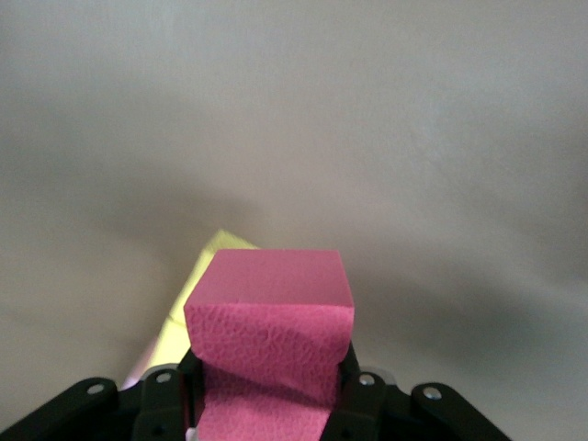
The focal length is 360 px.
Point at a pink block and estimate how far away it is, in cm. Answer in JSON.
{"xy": [268, 311], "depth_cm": 12.1}
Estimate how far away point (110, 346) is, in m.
0.344
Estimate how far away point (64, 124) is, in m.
0.292
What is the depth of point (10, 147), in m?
0.297
